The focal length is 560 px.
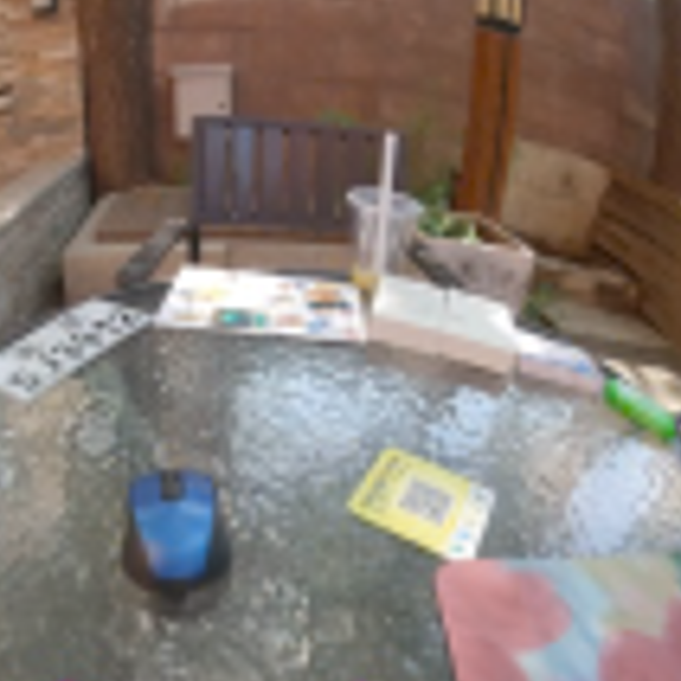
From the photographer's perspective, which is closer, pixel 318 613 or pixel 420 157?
pixel 318 613

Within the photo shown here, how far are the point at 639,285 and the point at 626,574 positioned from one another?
337.6cm

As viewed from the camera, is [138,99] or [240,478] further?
[138,99]

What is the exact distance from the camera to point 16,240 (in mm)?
1875

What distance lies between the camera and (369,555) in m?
0.323

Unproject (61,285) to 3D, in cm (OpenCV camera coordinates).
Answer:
(-128.9, -31.4, 244.1)

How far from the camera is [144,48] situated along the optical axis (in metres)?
2.782

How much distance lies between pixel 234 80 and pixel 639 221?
2.556m

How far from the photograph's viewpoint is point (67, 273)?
6.683ft

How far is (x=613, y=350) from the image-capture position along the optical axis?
2.640m

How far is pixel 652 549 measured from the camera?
0.368 metres

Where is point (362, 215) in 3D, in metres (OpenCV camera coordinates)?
(0.030, -0.143, 0.629)

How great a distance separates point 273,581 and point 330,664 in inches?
2.42

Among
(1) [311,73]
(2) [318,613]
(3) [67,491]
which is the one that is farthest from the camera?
(1) [311,73]

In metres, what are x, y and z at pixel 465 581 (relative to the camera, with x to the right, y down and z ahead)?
(0.081, 0.139, 0.314)

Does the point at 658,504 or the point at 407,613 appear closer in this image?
the point at 407,613

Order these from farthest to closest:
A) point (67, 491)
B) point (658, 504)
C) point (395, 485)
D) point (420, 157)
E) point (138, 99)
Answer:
point (420, 157) > point (138, 99) > point (658, 504) > point (395, 485) > point (67, 491)

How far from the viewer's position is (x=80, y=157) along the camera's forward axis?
2.813 meters

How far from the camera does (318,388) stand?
473 mm

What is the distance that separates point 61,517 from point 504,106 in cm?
230.6

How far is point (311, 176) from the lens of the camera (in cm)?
124.4

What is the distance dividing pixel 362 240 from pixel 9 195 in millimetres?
2098

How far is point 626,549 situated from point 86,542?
1.248 feet
